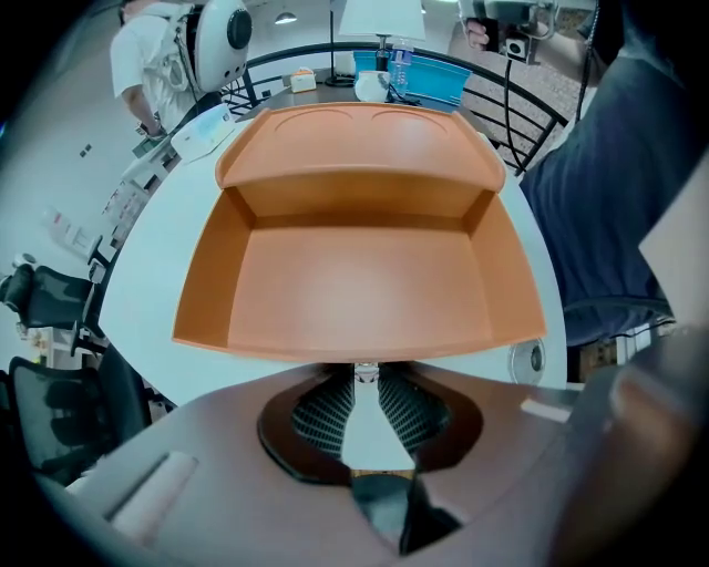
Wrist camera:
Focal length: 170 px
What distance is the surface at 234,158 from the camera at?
134 mm
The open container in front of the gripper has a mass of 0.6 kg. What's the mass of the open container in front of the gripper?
0.6 kg
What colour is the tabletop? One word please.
White
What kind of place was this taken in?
It looks like an indoor office or lab space with desk chairs.
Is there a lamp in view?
Yes, there's a lamp at the back of the table.
